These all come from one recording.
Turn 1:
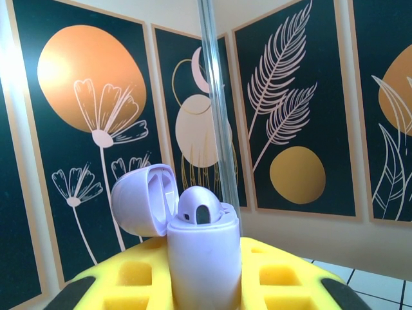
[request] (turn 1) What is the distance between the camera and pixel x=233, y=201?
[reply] 37.3in
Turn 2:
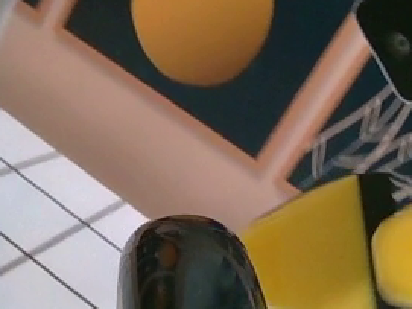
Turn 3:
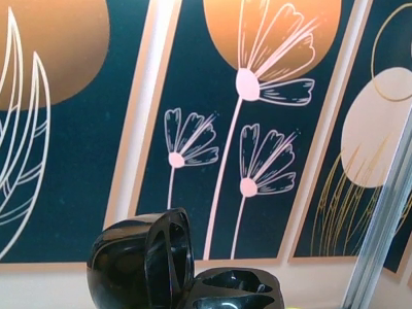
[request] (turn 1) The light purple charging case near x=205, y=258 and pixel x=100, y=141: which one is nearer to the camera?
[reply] The light purple charging case near x=205, y=258
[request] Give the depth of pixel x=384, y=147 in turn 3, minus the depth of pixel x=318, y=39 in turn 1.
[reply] 6.4in
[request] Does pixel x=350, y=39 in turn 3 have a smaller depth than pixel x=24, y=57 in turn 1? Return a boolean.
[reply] False
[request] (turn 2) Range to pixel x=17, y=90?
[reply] 32.3in
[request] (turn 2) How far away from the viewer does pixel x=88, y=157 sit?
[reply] 31.5in
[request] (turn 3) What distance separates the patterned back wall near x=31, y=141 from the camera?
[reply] 19.9in
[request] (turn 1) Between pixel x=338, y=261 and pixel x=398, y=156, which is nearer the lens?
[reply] Pixel x=398, y=156
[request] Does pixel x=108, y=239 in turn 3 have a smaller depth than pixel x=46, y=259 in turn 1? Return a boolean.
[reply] True
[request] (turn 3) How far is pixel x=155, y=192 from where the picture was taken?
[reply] 23.8in
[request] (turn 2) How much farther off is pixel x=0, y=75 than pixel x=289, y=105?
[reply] 4.6in
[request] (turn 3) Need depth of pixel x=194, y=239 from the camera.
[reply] 26.0in
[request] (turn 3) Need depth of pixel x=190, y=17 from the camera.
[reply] 22.2in
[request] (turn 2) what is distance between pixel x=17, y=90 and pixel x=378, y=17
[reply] 27.2in
